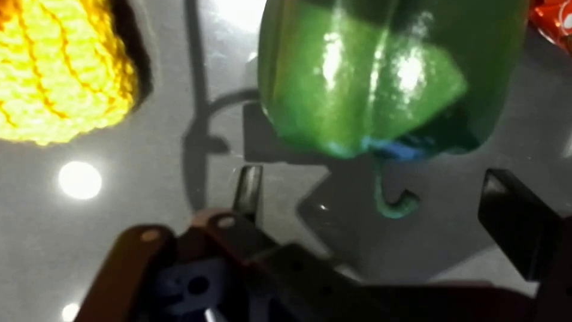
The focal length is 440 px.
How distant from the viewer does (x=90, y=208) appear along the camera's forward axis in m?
0.234

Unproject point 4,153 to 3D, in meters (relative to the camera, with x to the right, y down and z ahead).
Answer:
(-0.142, -0.004, 0.224)

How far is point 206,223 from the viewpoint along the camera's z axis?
4.64 inches

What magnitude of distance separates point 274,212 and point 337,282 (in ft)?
0.453

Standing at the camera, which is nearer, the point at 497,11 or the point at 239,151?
the point at 497,11

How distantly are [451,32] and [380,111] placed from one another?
0.026 metres

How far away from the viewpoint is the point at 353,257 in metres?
0.233

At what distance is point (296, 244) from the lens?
0.101 metres

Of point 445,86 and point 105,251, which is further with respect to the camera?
point 105,251

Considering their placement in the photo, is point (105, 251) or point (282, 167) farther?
point (105, 251)

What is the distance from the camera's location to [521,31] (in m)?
0.119

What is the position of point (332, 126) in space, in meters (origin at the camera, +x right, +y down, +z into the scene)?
(0.012, -0.009, 0.116)

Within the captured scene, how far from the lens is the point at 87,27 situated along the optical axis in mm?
170

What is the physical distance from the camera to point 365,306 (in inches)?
3.11

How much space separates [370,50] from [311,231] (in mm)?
137

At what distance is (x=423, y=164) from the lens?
0.208 metres

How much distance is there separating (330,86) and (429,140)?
3.1cm

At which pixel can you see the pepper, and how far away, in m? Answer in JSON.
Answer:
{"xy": [390, 56], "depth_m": 0.107}
